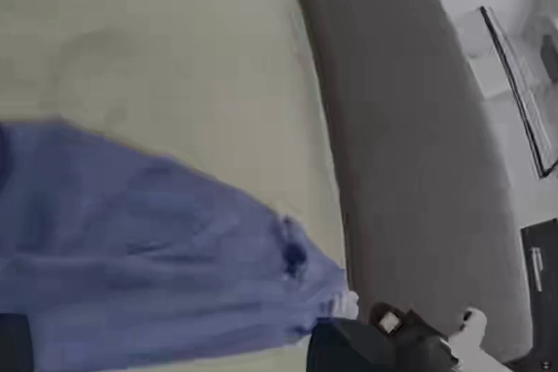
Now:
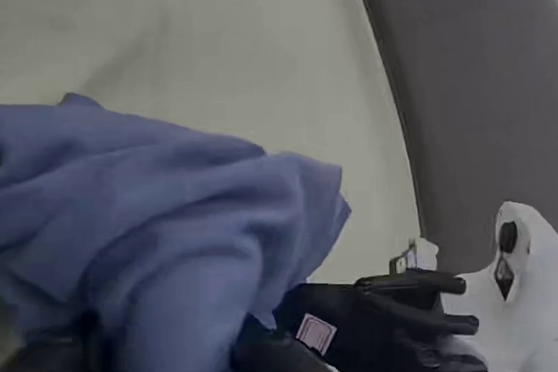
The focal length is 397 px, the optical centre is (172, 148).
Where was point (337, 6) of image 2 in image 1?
[295, 105]
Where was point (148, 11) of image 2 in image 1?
[194, 115]
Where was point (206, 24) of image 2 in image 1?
[217, 122]
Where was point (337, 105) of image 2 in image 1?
[282, 178]
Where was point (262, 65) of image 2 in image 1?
[241, 148]
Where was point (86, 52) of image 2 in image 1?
[172, 135]
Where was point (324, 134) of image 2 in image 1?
[271, 196]
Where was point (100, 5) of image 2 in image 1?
[177, 111]
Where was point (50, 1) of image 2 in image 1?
[160, 108]
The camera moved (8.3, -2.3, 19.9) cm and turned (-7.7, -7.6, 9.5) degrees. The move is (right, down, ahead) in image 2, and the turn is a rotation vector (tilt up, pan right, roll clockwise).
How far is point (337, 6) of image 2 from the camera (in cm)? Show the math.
Same point in image 1: (295, 105)
Lens distortion: too large to triangulate
Estimated depth ≈ 63.3 cm
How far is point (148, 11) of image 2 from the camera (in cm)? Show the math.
Same point in image 1: (194, 115)
Lens distortion: small
Without the rotation = (194, 115) rotated by (7.7, 7.6, -9.5) degrees = (238, 52)
Disparity in x = 238 - 148 = 90 px
Pixels from centre = 238 - 172 = 66 px
Depth = (focal length · move right - pixels from centre · move ahead) / disparity = (397 · 8.3 - 66 · 19.9) / 90 = (3295.1 - 1313.4) / 90 = 1981.7 / 90 = 22.0 cm
